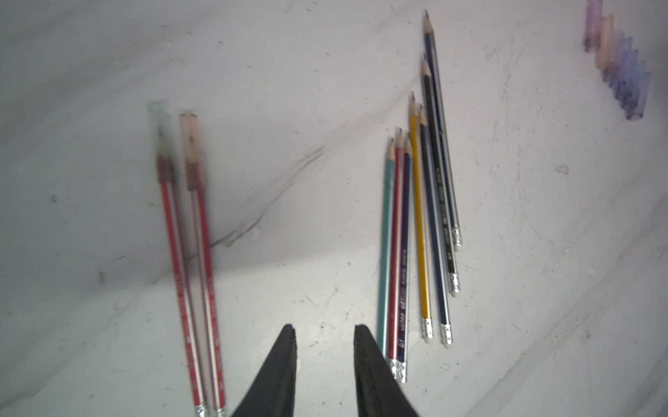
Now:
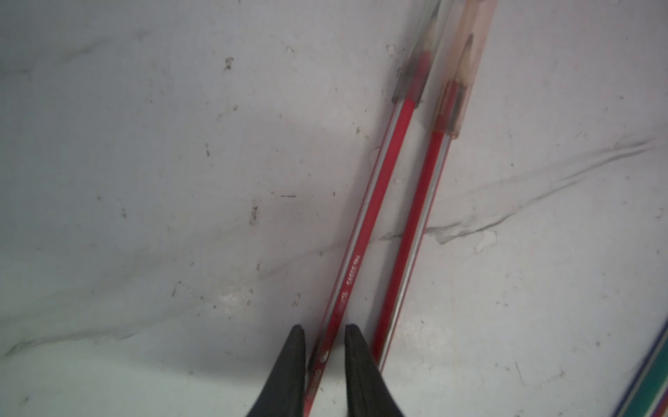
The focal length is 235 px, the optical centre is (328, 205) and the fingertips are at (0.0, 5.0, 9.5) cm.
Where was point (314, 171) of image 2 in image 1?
[131, 237]
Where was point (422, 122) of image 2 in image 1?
[185, 187]
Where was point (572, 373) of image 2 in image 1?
[342, 287]
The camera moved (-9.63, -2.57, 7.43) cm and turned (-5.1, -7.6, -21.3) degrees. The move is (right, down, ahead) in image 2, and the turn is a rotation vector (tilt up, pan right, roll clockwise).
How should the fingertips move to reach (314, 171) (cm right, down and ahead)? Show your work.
Match in image 1: (131, 237)
Lens distortion: small
With the camera's turn undone = (131, 237) rotated by (5.1, 7.6, 21.3) degrees = (183, 153)
Disparity in x = 183 - 314 = -131 px
Pixels from centre = 183 - 328 = -145 px
Depth = (focal length * move right - pixels from centre * move ahead) / disparity = (235 * (-9.63) - (-145) * 7.43) / (-131) = (-2263.05 - (-1077.35)) / (-131) = -1185.7 / (-131) = 9.1 cm
Right of the camera = (x - centre x) * depth / focal length = (314 - 328) * 9.1 / 235 = -0.5 cm
Down from the camera = (y - centre y) * depth / focal length = (171 - 205) * 9.1 / 235 = -1.3 cm
From the fingertips = (right, down, depth) - fingertips = (-0.5, -1.3, 9.1) - (0.0, 5.0, 9.5) = (-0.5, -6.3, -0.4) cm
Would closing now pinch that exact spot? no
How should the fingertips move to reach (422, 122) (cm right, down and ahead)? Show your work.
Match in image 1: (185, 187)
Lens distortion: small
With the camera's turn undone = (185, 187) rotated by (5.1, 7.6, 21.3) degrees = (241, 125)
Disparity in x = 241 - 422 = -181 px
Pixels from centre = 241 - 328 = -87 px
Depth = (focal length * move right - pixels from centre * move ahead) / disparity = (235 * (-9.63) - (-87) * 7.43) / (-181) = (-2263.05 - (-646.41)) / (-181) = -1616.64 / (-181) = 8.9 cm
Right of the camera = (x - centre x) * depth / focal length = (422 - 328) * 8.9 / 235 = 3.6 cm
Down from the camera = (y - centre y) * depth / focal length = (122 - 205) * 8.9 / 235 = -3.1 cm
From the fingertips = (right, down, depth) - fingertips = (3.6, -3.1, 8.9) - (0.0, 5.0, 9.5) = (3.6, -8.1, -0.6) cm
Would closing now pinch that exact spot? no
